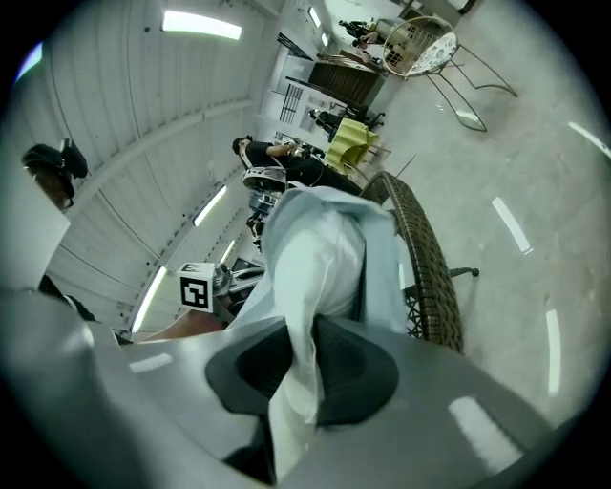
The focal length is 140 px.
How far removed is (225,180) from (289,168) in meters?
3.243

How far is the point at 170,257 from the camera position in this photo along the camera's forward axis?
2.178 m

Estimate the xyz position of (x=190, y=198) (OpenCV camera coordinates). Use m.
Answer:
(-2.314, -0.947, 2.434)

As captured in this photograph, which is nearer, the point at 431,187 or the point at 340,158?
the point at 431,187

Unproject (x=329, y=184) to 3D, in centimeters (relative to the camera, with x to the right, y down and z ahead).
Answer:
(23.9, -54.5, 125.2)

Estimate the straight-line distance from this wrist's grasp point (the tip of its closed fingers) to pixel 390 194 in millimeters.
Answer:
245

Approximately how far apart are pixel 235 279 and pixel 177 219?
10.266ft

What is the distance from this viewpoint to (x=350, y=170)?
1.844 meters

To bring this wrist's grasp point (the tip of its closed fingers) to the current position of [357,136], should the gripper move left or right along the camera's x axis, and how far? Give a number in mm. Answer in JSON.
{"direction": "right", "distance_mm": 625}

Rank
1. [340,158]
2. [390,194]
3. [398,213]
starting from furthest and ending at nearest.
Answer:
[340,158]
[390,194]
[398,213]

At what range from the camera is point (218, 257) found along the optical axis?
472.9 centimetres

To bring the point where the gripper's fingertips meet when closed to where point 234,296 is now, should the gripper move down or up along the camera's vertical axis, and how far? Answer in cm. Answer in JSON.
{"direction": "down", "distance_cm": 4.0}

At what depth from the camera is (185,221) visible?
2.548 m

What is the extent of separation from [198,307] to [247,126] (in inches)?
170.89

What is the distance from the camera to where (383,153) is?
166.7 cm

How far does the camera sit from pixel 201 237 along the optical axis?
3437mm

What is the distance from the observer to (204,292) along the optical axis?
204mm

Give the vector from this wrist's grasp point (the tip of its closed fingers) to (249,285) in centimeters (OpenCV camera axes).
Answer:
(-9.1, 2.0, 14.0)

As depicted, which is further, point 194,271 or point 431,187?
point 431,187

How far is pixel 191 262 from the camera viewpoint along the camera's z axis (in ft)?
10.830

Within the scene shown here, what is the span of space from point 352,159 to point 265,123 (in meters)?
2.570

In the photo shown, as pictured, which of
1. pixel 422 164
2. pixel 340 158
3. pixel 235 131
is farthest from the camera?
pixel 235 131

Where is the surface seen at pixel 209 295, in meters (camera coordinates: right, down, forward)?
(-0.155, 0.084, 0.206)

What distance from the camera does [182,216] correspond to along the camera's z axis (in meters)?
2.418

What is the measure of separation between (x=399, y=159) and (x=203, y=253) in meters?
4.940

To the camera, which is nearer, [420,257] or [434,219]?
[420,257]

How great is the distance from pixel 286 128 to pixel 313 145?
77.2 centimetres
